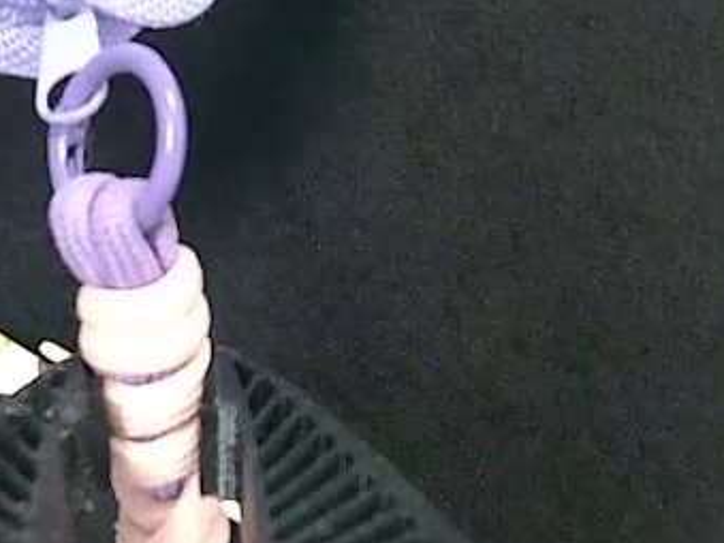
how far between the point at column 180, row 50 and the point at column 470, row 118
Measure in mm. Measured in 3D, the distance from the point at column 180, row 50 to the point at column 470, row 118 is 72 mm.
How far from the point at column 26, row 268 is the point at column 186, row 270, in mm? The vector from the point at column 186, row 270 to the point at column 26, row 268 has a length of 80 mm.
Which is closer: the point at column 637, row 430, the point at column 186, row 270? Between the point at column 637, row 430 and the point at column 186, row 270, the one more in the foreground is the point at column 186, row 270.
Depth-wise, which is further back, the point at column 26, row 268 or the point at column 637, row 328? Of the point at column 26, row 268 and the point at column 637, row 328, the one farther from the camera is the point at column 637, row 328.
